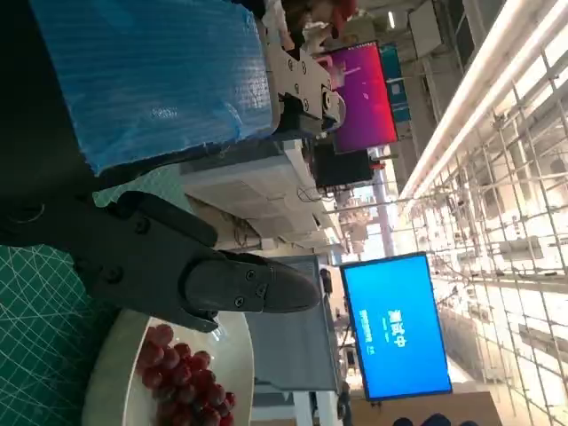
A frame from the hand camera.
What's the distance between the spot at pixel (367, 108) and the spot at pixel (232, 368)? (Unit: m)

2.153 m.

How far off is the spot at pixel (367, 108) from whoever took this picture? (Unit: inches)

90.3 in.

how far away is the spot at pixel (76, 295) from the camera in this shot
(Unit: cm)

25.2 cm.

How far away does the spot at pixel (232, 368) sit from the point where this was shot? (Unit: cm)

44.0 cm.

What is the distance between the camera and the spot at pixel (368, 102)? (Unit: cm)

229.2 cm.

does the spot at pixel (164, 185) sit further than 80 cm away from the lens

No.

